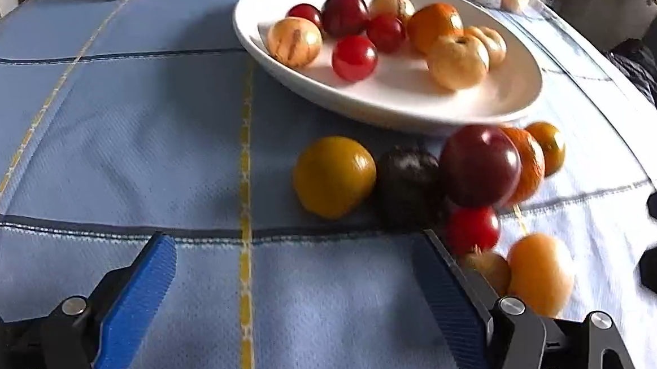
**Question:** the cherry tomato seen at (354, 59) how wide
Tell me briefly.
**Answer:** It measures about 3.1 centimetres.

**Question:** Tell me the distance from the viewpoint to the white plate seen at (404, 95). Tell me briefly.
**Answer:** It's roughly 23.0 centimetres from the lens.

